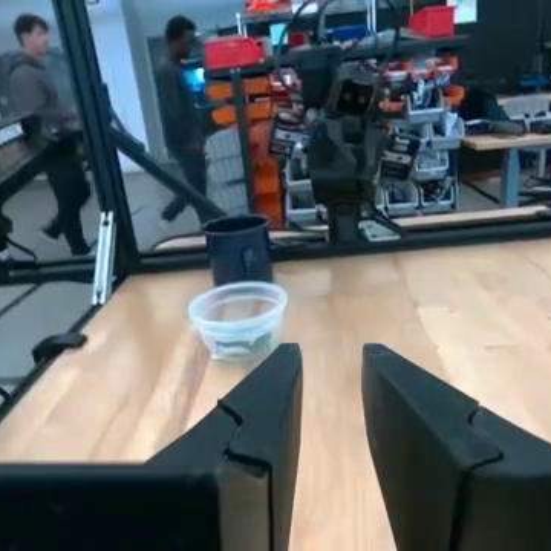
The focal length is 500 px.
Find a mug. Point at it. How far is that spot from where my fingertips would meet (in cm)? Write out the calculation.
Where the fingertips would meet: pixel (329, 366), depth ≈ 10.9 cm
Mug: pixel (244, 247), depth ≈ 66.2 cm
Forward = object depth - fingertip depth = 66.2 - 10.9 = 55.3 cm
Right of the fingertips ≈ -6.0 cm
Down from the fingertips ≈ -6.4 cm
Straight-line distance = √(forward² + right² + down²) = √(55.3² + (-6.0)² + (-6.4)²) = 56.0 cm
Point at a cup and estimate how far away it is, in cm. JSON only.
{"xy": [241, 323], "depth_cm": 49.1}
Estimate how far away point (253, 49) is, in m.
2.55
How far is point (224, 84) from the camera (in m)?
2.69
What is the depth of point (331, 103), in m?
0.60
